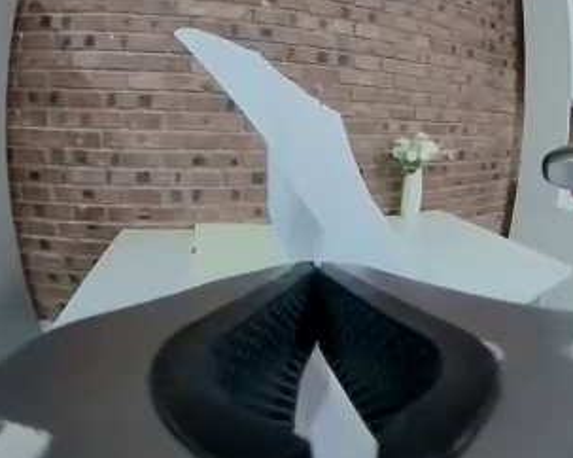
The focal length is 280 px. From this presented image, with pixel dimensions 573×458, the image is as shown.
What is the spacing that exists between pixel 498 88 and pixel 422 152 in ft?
2.353

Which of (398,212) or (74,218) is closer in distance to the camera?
(74,218)

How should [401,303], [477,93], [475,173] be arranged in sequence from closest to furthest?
[401,303], [477,93], [475,173]

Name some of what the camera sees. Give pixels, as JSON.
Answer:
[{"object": "sheet", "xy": [299, 148]}]

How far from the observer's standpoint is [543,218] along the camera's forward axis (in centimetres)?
113.7

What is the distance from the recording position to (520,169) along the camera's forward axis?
1.207 metres

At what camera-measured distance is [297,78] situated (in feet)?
2.763

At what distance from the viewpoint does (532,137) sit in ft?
3.591

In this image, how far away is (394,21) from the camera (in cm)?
82.7

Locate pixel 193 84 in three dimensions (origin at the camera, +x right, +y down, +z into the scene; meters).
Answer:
(-0.297, -0.423, 0.780)

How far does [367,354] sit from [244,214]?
91.3 cm

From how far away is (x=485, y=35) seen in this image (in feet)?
3.067

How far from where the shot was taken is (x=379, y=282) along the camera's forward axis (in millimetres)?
97

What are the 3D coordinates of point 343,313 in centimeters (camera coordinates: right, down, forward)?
(1.9, 2.9, 10.1)

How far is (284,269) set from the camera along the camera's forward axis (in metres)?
0.112

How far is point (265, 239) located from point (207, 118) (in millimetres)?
416

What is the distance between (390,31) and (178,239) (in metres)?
1.046

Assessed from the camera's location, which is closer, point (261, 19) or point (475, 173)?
point (261, 19)
